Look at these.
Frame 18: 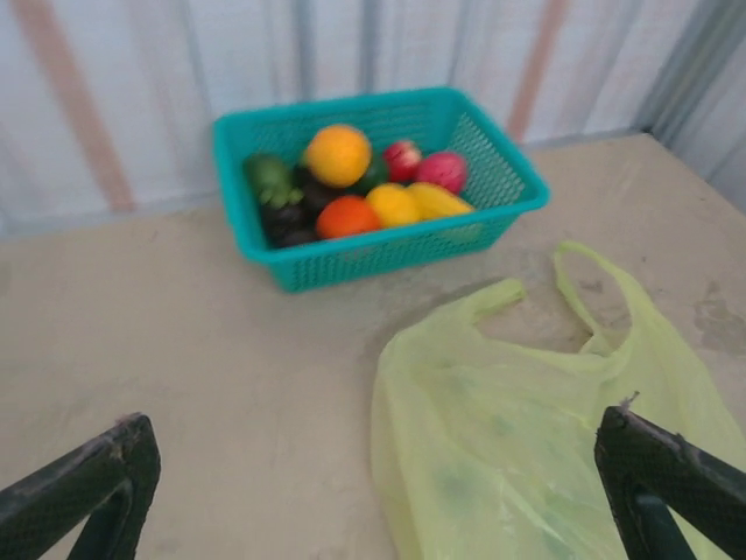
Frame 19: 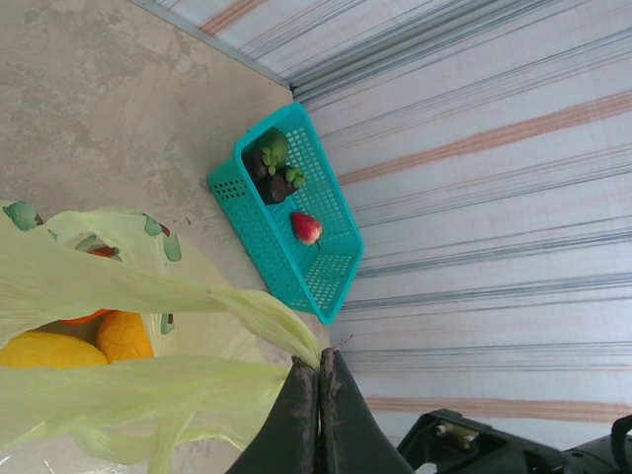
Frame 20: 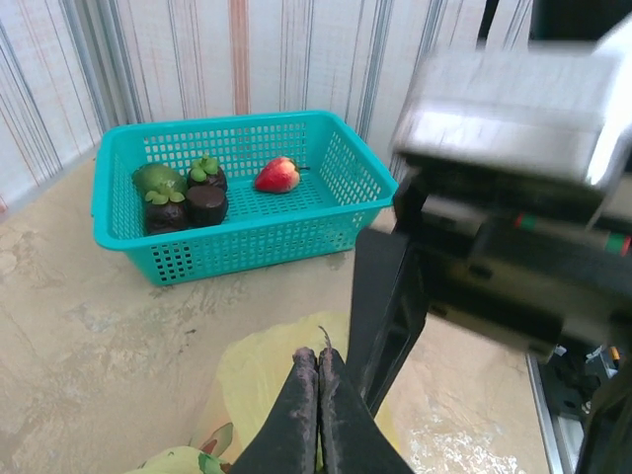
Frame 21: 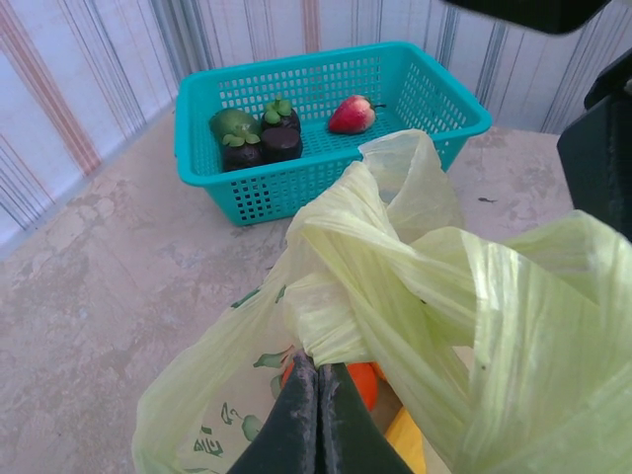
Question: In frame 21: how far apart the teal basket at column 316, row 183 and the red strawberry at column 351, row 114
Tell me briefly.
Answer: About 0.194 meters apart.

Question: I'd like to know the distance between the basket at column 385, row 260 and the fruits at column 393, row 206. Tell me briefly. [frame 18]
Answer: ~0.070 meters

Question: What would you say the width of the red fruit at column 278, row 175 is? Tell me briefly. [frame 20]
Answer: Probably around 0.067 meters.

